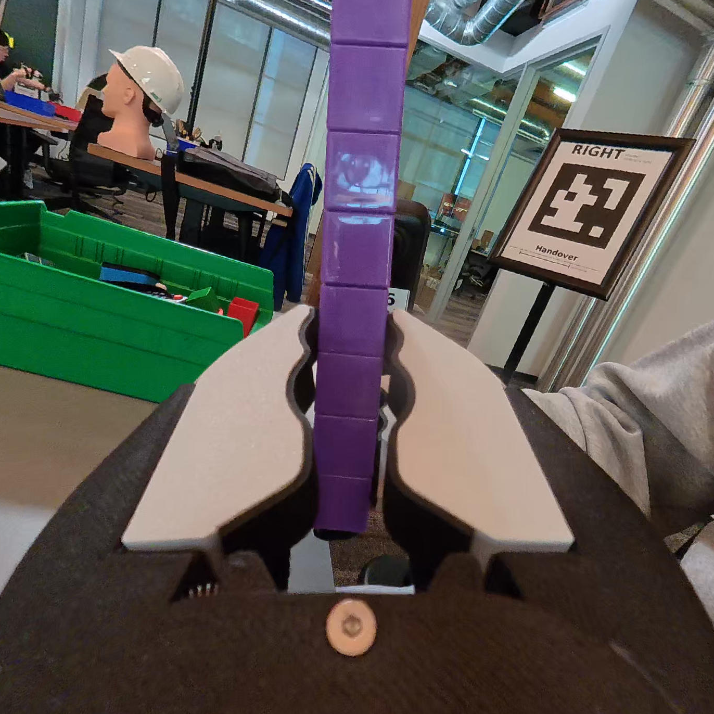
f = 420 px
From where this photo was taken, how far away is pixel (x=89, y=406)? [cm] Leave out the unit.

34.4

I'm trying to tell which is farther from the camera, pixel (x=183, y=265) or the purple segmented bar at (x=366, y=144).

pixel (x=183, y=265)

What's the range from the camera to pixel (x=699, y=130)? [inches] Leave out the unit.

93.5

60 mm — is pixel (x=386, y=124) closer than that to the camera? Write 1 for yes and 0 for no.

0

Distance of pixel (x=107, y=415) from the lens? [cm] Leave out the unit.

34.3

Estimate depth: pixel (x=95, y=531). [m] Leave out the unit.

0.066

